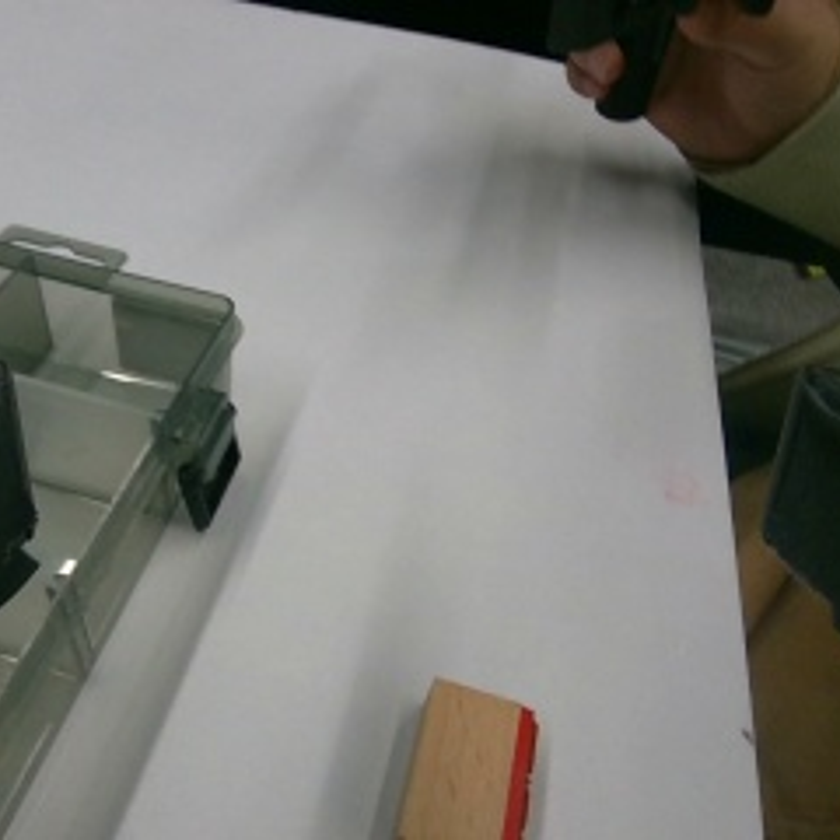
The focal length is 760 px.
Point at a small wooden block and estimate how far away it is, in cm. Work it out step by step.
Pixel: (481, 729)
Endpoints: (413, 757), (526, 782)
Size in the image = √((526 - 413)² + (782 - 757)²) = 116 px
Real size ≈ 2.4 cm
Distance = focal length · real size / size in the image = 760 · 2.4 / 116 = 15.7 cm
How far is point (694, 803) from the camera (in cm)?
16.9
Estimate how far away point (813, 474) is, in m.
0.080
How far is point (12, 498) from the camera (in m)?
0.076
